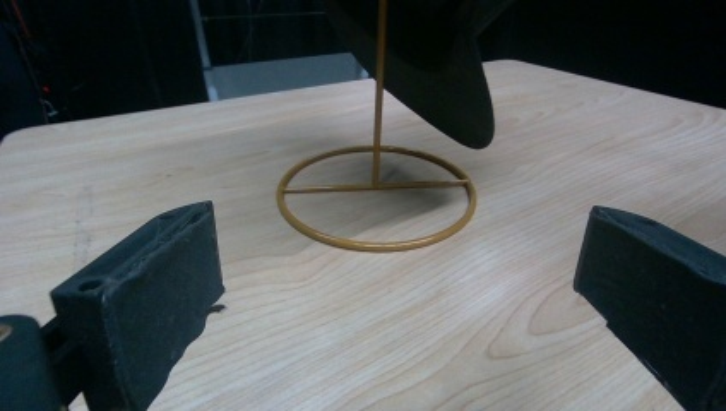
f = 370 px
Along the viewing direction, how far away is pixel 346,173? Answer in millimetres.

roughly 330 mm

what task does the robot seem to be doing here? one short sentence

It seems to be handling the dark hat-like item at the wire stand, either placing it or taking it off.

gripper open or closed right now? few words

Open, fingers apart

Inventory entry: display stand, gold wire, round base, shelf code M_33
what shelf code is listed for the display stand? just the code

M_33

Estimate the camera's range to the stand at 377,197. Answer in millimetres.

roughly 297 mm

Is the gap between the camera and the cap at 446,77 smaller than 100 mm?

no

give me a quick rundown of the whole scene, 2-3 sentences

A gold-coloured wire stand with a round base sits on a light wood-grain table, with a dark hat-like item at its upper part. Two dark gripper fingers show at the left and right edges. The background is mostly dark.

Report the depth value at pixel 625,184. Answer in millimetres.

roughly 317 mm

